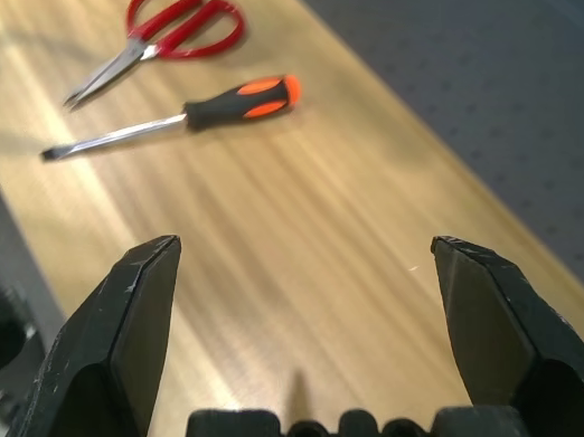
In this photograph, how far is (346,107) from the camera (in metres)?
0.352

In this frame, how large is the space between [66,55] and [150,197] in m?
0.144

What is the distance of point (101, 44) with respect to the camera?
1.114ft

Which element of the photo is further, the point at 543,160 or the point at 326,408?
the point at 543,160

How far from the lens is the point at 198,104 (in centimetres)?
31.0

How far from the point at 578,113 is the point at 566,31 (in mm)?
46

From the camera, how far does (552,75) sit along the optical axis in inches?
10.36

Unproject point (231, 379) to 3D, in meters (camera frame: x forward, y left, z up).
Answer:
(0.230, 0.032, -0.085)

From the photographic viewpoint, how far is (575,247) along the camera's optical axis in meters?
0.296

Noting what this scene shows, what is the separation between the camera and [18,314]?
459mm

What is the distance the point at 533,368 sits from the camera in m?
0.080

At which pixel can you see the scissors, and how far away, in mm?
(171,32), 354 mm

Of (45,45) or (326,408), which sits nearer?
(326,408)

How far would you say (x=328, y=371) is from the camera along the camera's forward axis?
0.241 meters

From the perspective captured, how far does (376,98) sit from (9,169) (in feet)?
0.890

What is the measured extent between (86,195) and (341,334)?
17.7 centimetres

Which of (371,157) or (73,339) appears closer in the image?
(73,339)

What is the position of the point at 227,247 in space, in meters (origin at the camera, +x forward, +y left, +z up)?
(0.270, 0.039, -0.018)
